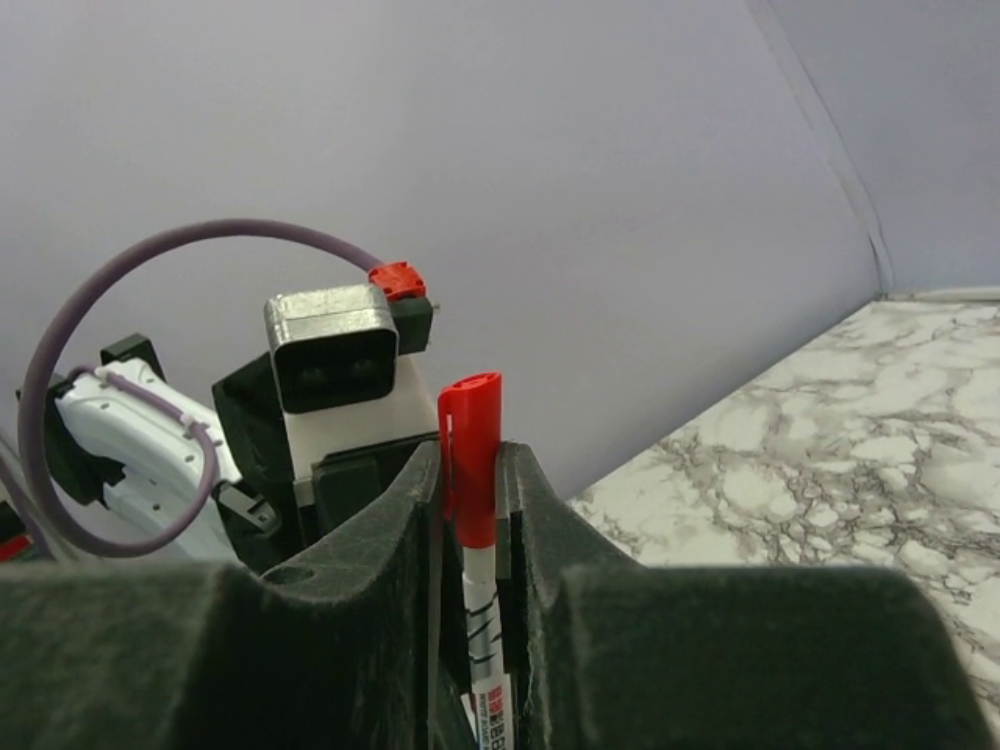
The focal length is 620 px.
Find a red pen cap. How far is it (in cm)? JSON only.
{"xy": [471, 407], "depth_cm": 13.9}
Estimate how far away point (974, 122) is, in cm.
62.2
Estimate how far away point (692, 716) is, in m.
0.030
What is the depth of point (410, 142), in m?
0.704
